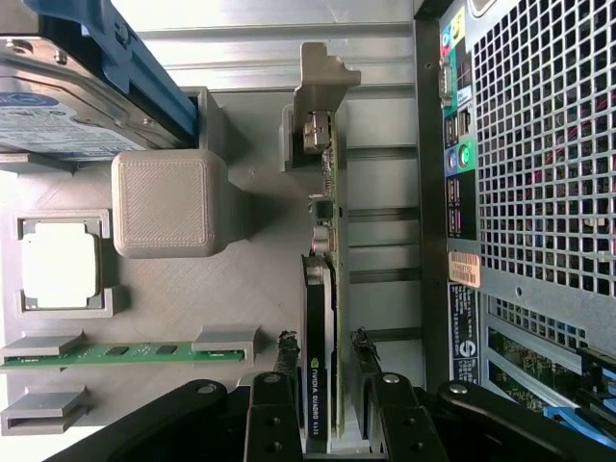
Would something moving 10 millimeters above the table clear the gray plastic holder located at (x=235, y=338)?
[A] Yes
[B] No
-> [B] No
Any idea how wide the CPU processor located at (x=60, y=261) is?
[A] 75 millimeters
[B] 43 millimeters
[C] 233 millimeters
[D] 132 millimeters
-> [B] 43 millimeters
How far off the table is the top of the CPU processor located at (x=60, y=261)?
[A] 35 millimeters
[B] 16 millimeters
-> [B] 16 millimeters
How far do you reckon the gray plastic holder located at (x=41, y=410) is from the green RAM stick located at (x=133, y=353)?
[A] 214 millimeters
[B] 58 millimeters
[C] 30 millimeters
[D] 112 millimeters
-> [B] 58 millimeters
